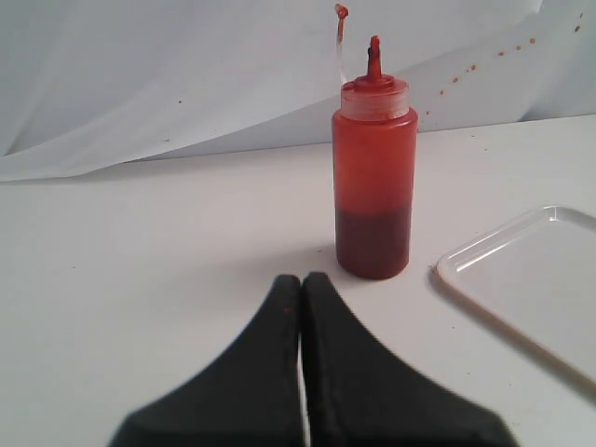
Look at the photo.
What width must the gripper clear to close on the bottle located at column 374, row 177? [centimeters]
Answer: 6.5
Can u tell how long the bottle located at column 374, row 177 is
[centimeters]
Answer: 20.0
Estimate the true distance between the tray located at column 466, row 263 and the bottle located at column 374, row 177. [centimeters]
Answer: 13.0
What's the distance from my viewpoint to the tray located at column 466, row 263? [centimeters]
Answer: 41.5
